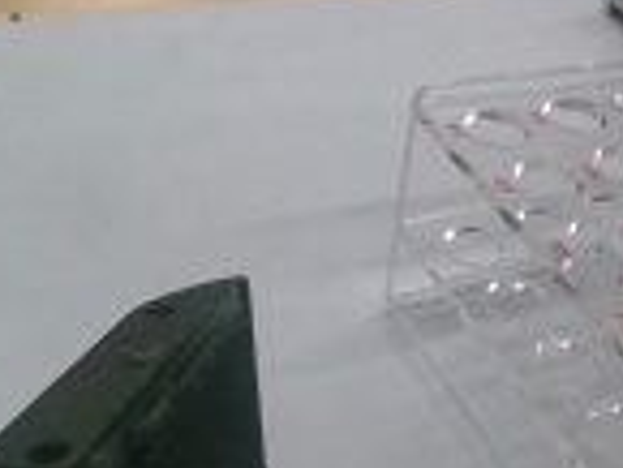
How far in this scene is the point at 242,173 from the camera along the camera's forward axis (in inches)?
13.11

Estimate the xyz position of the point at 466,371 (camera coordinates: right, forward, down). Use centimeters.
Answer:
(4.4, 26.1, 3.9)

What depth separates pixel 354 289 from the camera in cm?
28.7

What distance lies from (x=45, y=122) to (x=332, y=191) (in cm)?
10.2

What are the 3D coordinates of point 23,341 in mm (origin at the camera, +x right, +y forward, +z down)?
(-74, 265, 29)

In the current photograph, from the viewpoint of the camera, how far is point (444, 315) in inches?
11.01

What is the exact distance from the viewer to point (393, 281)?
290 mm

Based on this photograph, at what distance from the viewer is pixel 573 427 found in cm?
24.3

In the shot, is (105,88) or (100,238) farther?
(105,88)

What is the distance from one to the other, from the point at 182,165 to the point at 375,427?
0.131m

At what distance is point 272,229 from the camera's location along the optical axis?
30.9 centimetres

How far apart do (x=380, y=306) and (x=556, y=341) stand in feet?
0.176

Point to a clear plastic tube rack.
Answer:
[573, 268]

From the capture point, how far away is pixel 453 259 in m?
0.302

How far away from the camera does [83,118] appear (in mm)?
354

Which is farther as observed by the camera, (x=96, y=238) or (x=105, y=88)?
(x=105, y=88)

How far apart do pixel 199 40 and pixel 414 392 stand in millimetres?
209

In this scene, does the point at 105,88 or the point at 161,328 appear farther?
the point at 105,88
